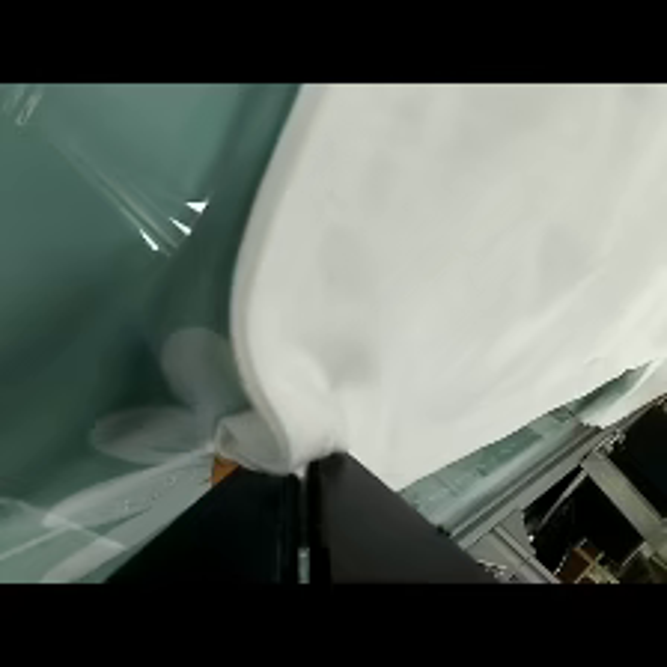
**What depth does the camera see the spot at pixel (206,293) at (m)? Leave out the unit.**
0.119

**what is distance of the spot at pixel (22,221) to the camera
(Unit: m) Leave out the unit.**
0.088

**What's the depth to the spot at pixel (513,549) (m)? Leave out the unit.**
0.506

**Of the two, the spot at pixel (129,352) and the spot at pixel (144,102), which one is farther back?**
spot at pixel (129,352)

**Guess how far the spot at pixel (138,275) is from the lens. (Unit: m) Leave out the unit.**
0.106

**From the camera, how far is the spot at pixel (117,349) (m)? Leave out the unit.**
0.114

